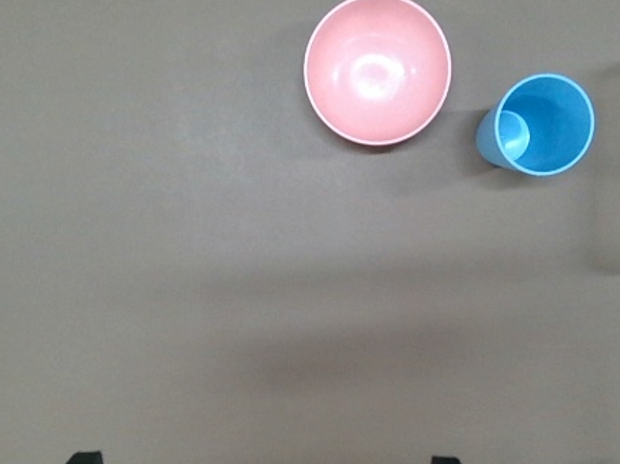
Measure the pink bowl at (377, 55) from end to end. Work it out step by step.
Physical size ~ 13.3 cm
Endpoints: (325, 121), (430, 16)
Apparent size = sqrt((430 - 325)**2 + (121 - 16)**2) = 148 px
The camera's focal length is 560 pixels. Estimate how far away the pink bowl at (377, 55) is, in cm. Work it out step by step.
Distance from the camera = focal length * physical size / apparent size = 560 * 13.3 / 148 = 50.3 cm
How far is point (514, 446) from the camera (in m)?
0.603
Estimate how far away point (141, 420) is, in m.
0.606
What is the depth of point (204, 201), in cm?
57.5
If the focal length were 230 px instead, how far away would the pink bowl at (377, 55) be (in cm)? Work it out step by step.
Distance from the camera = focal length * physical size / apparent size = 230 * 13.3 / 148 = 20.7 cm
